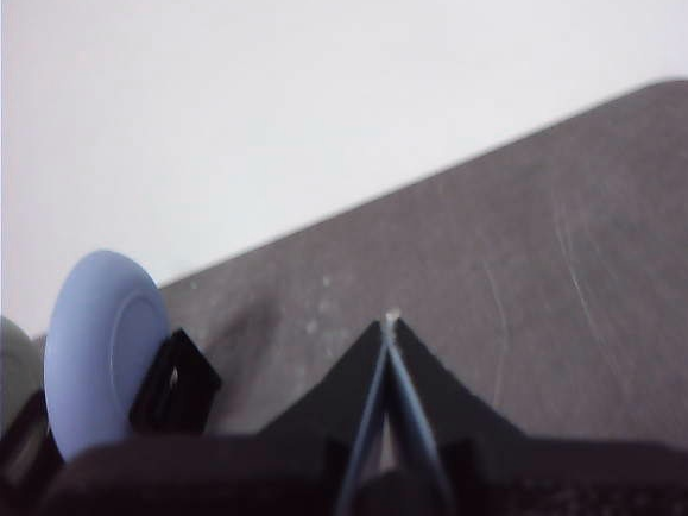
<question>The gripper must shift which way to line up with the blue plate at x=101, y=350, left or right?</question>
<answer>left</answer>
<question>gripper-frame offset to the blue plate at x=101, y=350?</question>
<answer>21.7 cm to the left, then 16.0 cm down, then 23.2 cm forward</answer>
